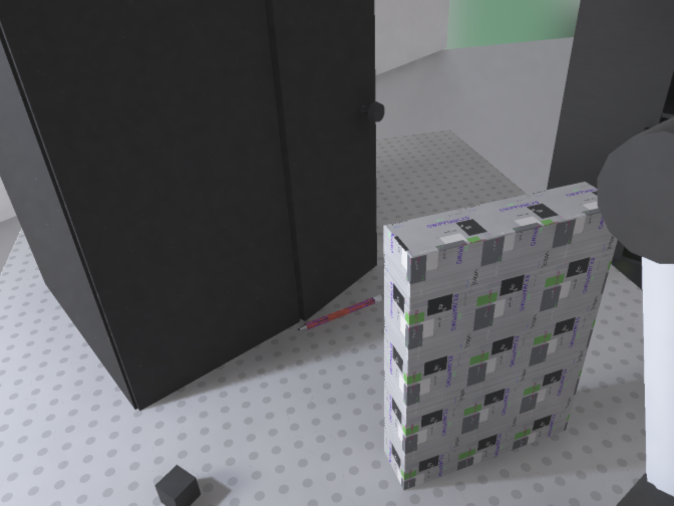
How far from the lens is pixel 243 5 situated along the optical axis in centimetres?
56.3

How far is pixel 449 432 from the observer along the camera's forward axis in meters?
0.548

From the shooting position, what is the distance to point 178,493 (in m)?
0.557

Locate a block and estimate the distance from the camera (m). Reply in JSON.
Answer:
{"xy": [178, 488], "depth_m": 0.561}

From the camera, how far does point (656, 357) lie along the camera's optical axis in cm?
35.9

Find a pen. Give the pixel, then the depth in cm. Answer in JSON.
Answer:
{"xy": [341, 312], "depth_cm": 81.1}

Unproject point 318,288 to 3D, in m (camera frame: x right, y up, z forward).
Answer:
(-0.026, -0.052, 0.806)

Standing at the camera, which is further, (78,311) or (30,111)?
(78,311)

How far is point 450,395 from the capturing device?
0.518 m

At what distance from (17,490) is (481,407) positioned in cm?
49.8

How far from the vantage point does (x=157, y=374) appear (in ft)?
2.237

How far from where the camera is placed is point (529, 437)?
0.605 meters

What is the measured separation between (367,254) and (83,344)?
43.4 centimetres

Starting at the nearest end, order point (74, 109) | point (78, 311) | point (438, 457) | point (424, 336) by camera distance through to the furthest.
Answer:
1. point (424, 336)
2. point (74, 109)
3. point (438, 457)
4. point (78, 311)

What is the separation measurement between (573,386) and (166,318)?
1.522 feet

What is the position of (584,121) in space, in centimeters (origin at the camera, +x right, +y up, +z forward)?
(90.7, 47.9, 198.0)

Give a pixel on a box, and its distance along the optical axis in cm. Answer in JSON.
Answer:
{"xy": [487, 326], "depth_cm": 48.5}

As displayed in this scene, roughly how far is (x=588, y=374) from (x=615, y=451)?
0.116m

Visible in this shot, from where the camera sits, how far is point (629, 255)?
6.981 ft

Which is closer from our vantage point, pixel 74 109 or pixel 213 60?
pixel 74 109
